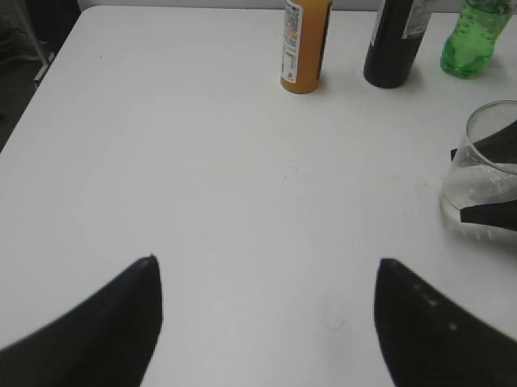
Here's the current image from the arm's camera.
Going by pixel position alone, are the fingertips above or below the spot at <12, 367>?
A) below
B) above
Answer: B)
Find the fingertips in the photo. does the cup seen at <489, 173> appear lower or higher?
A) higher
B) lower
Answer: A)
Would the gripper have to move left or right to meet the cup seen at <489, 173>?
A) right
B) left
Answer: A)
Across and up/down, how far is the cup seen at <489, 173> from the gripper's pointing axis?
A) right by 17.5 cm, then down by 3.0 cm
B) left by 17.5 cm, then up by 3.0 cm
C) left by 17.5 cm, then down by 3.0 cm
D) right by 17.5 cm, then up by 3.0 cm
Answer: A)
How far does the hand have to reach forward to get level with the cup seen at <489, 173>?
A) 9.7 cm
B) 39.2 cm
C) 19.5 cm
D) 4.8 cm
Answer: C)
